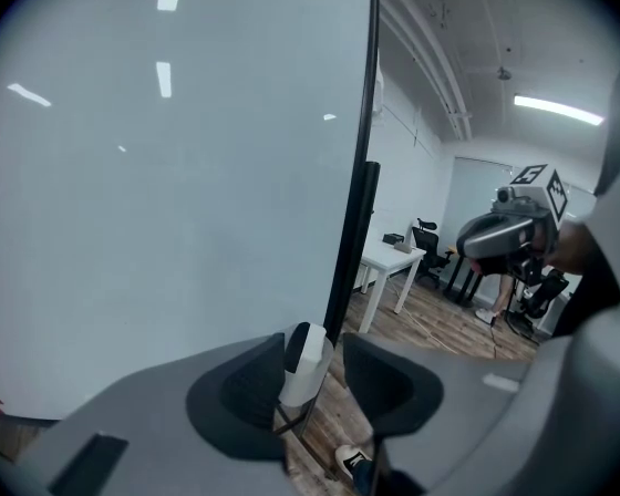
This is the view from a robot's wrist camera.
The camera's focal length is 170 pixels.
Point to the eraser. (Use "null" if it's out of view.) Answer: (311, 348)
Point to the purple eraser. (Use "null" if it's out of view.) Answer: null
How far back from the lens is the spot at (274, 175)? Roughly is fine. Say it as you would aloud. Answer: Fourteen centimetres
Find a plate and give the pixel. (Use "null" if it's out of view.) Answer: null
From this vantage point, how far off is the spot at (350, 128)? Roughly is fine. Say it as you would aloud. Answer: Sixteen centimetres
